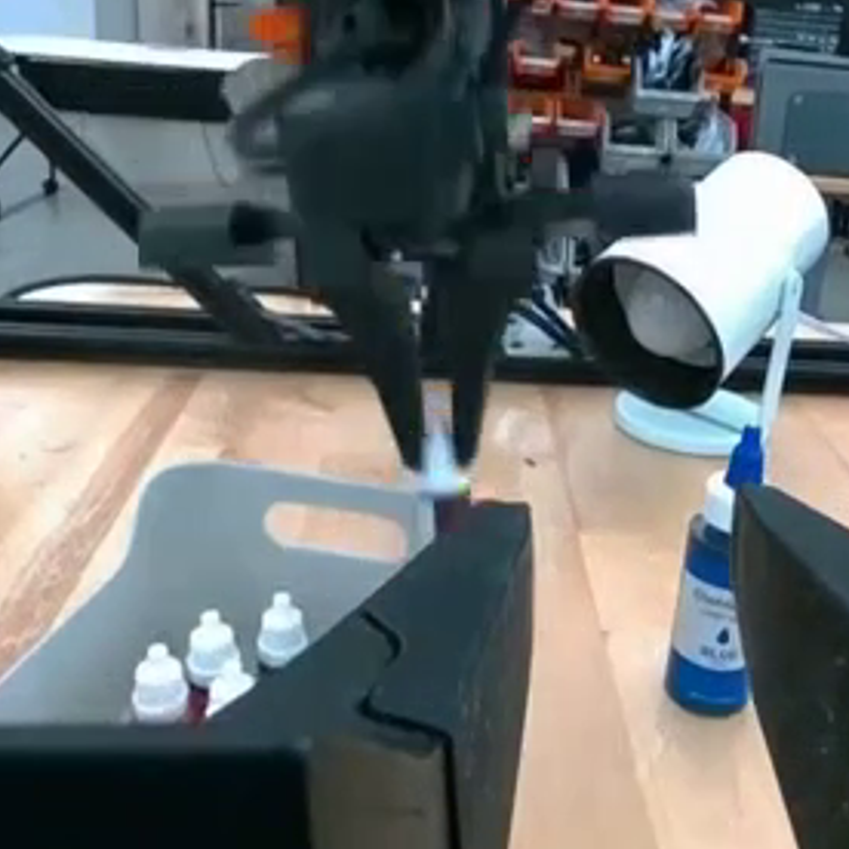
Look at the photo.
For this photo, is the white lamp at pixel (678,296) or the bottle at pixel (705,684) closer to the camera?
The bottle.
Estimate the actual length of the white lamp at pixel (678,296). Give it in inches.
7.0 in.
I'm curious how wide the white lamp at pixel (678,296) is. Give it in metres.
0.121 m.
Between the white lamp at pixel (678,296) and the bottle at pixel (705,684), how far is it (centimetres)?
24.3 cm.
